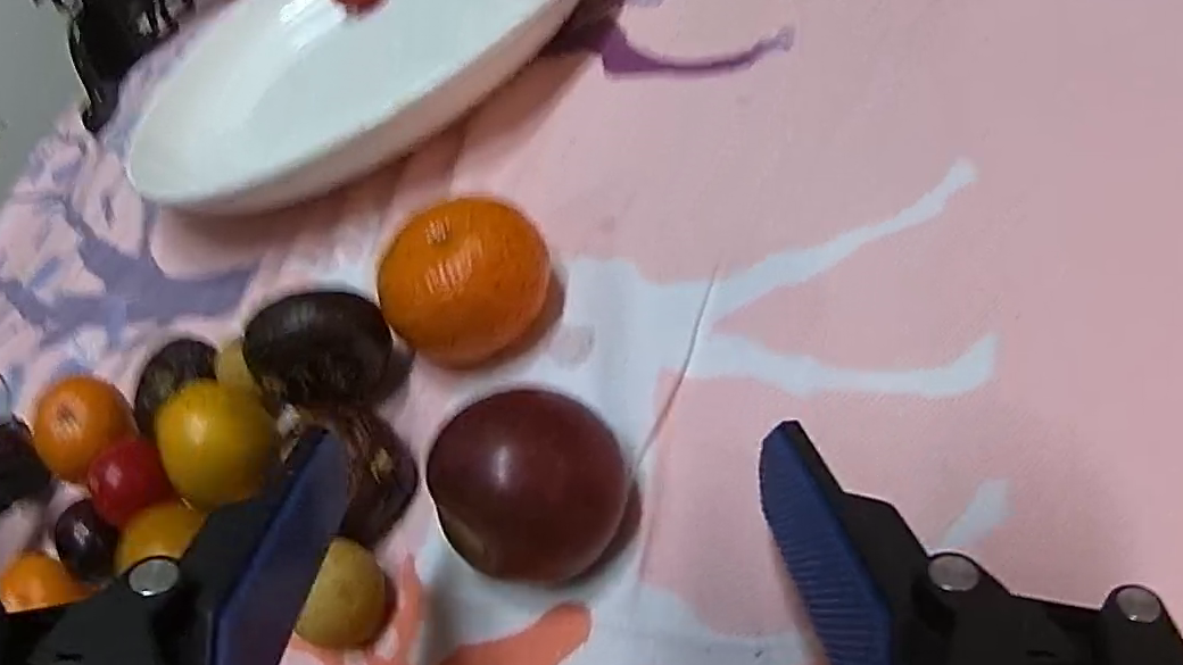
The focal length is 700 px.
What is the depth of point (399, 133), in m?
0.220
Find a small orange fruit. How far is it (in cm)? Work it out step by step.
Position in the image: (466, 273)
Edges: (404, 340), (526, 218)
Size in the image = √((526 - 404)² + (340 - 218)²) = 173 px
Actual size ≈ 4.3 cm
Depth = focal length · actual size / size in the image = 700 · 4.3 / 173 = 17.4 cm
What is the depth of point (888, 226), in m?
0.159
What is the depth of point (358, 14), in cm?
35.7
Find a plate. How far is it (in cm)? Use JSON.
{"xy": [290, 98], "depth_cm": 32.5}
